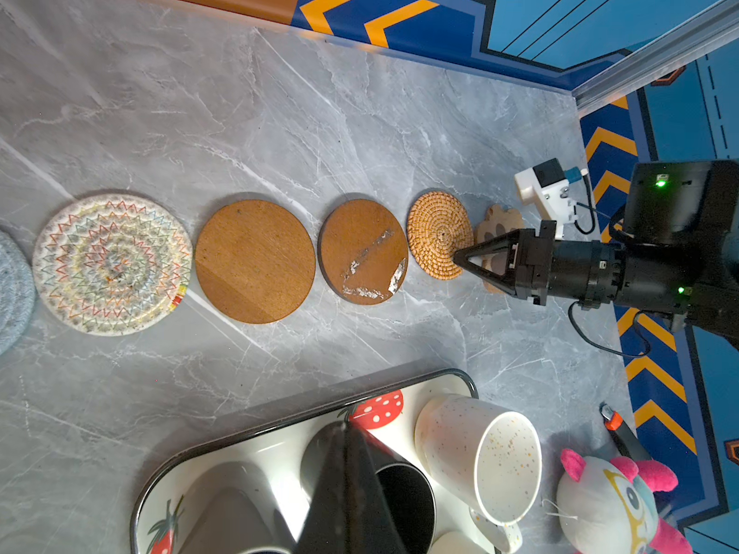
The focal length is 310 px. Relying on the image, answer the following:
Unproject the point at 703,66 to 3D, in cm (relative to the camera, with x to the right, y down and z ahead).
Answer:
(51.9, -30.7, 52.2)

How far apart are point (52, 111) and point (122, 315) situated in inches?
6.32

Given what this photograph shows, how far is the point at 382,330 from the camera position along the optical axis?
35.5 cm

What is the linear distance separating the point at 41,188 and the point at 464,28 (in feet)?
1.63

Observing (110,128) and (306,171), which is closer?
(110,128)

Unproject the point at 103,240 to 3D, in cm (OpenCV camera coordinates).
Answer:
(-21.0, -2.7, 23.0)

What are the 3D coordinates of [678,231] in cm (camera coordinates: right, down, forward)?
(25.1, -3.5, 27.3)

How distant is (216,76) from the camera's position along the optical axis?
290 millimetres

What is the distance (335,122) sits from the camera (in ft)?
1.15

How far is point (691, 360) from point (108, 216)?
2.773 ft

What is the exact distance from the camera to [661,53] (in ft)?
1.77

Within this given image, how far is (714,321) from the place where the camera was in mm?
254

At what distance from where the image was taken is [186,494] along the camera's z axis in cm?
24.2

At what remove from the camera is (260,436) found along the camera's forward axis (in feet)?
0.88

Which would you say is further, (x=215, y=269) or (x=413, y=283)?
(x=413, y=283)

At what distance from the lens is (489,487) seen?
329 millimetres

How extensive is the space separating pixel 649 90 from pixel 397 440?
27.39 inches

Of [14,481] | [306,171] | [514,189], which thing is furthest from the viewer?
[514,189]

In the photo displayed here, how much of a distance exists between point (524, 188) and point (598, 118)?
436 millimetres

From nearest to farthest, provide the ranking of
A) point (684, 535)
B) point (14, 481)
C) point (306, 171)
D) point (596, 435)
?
1. point (14, 481)
2. point (306, 171)
3. point (596, 435)
4. point (684, 535)

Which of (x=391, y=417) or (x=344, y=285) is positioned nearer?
(x=344, y=285)

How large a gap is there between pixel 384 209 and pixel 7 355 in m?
0.34

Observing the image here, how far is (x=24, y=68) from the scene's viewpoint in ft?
0.72
